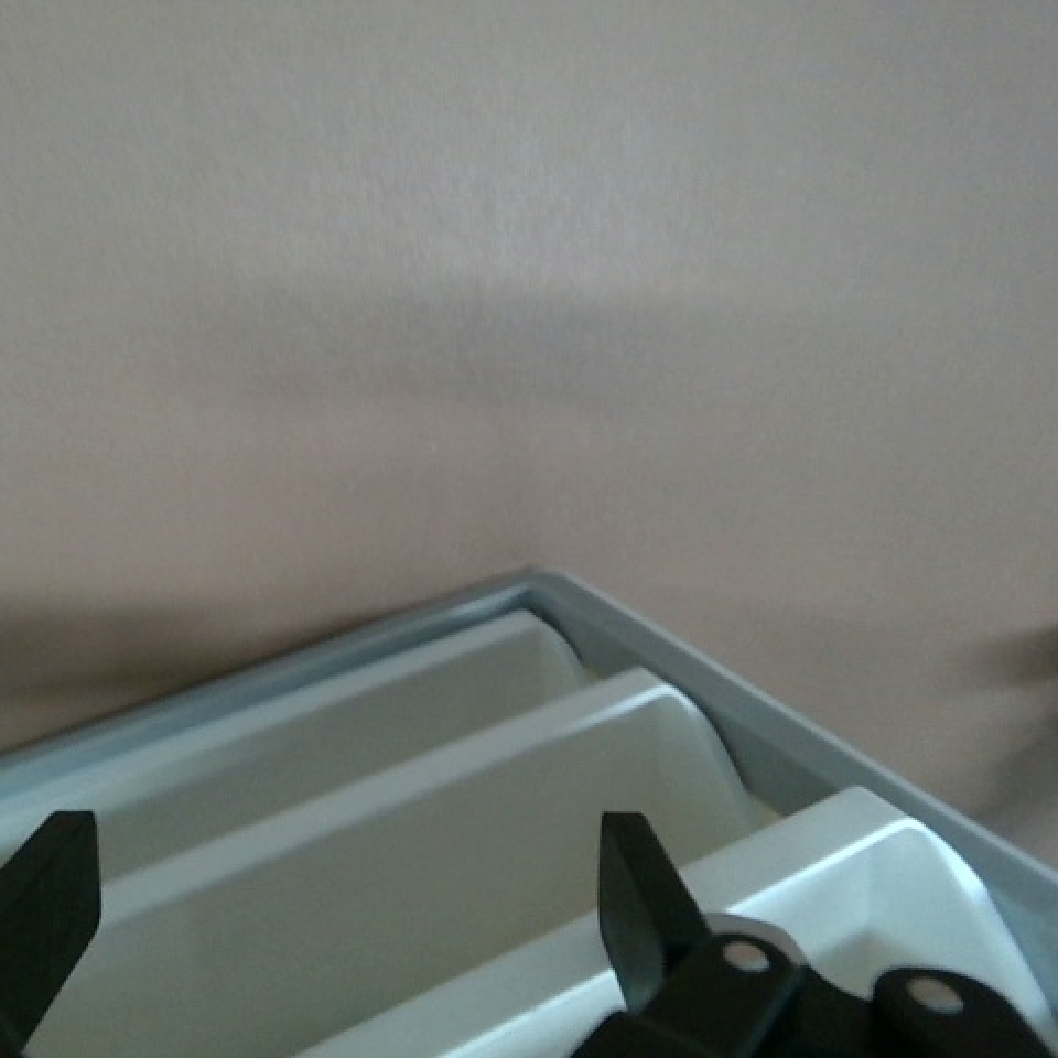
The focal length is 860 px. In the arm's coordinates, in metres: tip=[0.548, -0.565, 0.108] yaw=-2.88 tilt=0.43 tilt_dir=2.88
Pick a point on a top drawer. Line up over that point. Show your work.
Top drawer: pixel (419, 772)
Going straight down, the gripper lands at: (233, 641)
Gap right in the image ≈ 0.027 m
Gap up in the image ≈ -0.005 m
Image right, in the arm's axes = (cos(yaw), sin(yaw)) = (cos(-2.88), sin(-2.88)) = (-0.966, -0.259)
Image up, in the arm's axes = (-sin(yaw), cos(yaw)) = (0.259, -0.966)
Move = gap right × image right + gap up × image up = 0.027 × (-0.966, -0.259) + (-0.005) × (0.259, -0.966) = (-0.027, -0.002) m
Target = tip + move = (0.548, -0.565) + (-0.027, -0.002) = (0.521, -0.567) m
Length of the move = √((-0.027)² + (-0.002)²) = 0.027 m
Already lined up (within 0.02 m)? 0.027 ≥ 0.02, so no
